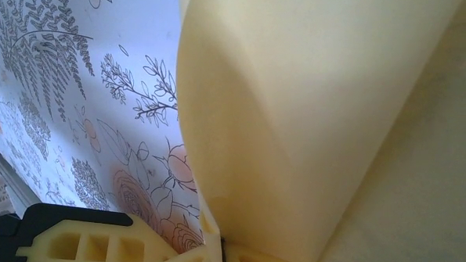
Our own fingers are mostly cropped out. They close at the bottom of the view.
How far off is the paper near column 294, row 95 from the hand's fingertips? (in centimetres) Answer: 5.8 centimetres
